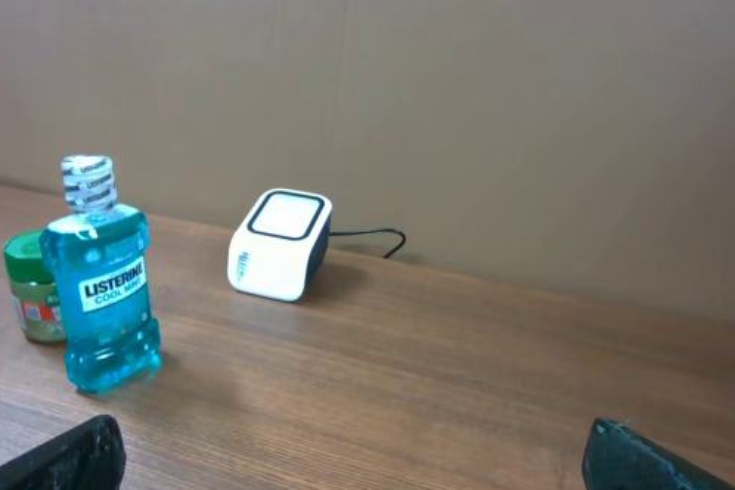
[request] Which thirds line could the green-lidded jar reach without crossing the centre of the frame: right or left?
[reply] Left.
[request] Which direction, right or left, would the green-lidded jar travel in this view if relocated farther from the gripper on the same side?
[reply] Left.
